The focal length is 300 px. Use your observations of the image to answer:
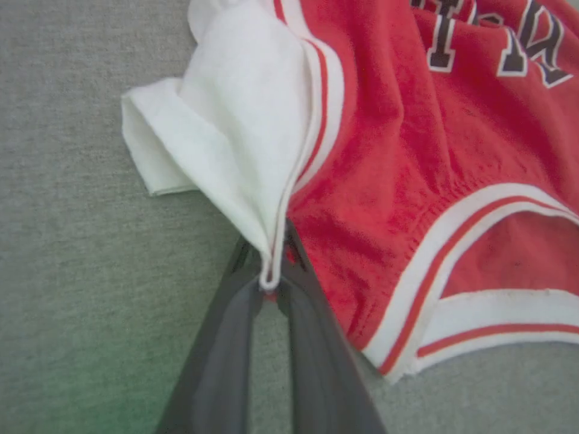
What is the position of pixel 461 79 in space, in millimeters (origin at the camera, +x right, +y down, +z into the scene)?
(82, -66, 144)

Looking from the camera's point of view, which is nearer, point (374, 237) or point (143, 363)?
point (143, 363)

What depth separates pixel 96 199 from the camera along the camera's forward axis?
88 mm

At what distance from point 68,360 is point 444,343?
13.1 cm

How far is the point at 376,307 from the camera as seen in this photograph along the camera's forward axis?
11.1 centimetres

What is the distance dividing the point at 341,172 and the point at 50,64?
113mm

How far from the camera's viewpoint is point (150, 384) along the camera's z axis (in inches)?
3.32

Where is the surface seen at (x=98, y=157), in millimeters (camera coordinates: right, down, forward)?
(-64, -20, 91)

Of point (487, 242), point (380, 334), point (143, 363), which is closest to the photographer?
point (143, 363)

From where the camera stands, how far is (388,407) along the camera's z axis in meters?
0.108

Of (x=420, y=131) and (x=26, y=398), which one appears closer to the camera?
(x=26, y=398)

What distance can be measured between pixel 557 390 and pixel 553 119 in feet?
0.406

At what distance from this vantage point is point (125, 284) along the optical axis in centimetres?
8.6

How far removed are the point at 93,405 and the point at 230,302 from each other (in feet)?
0.181

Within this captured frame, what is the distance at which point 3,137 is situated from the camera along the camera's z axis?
0.271 feet

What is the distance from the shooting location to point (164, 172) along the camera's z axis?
93mm

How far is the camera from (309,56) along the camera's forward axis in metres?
0.110

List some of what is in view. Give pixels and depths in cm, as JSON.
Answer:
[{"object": "garment", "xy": [417, 157], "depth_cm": 13.1}]
